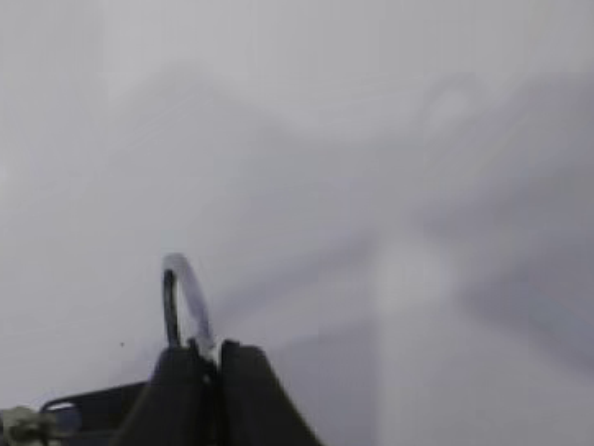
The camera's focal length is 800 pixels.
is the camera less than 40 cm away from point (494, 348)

yes

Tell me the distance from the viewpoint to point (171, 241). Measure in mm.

The depth is 311 mm.

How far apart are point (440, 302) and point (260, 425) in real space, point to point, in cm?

Looks like 16.4 cm.

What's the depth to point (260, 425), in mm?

91 mm, roughly.

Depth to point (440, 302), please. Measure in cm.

24.8 cm or so.

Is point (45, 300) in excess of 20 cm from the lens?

yes

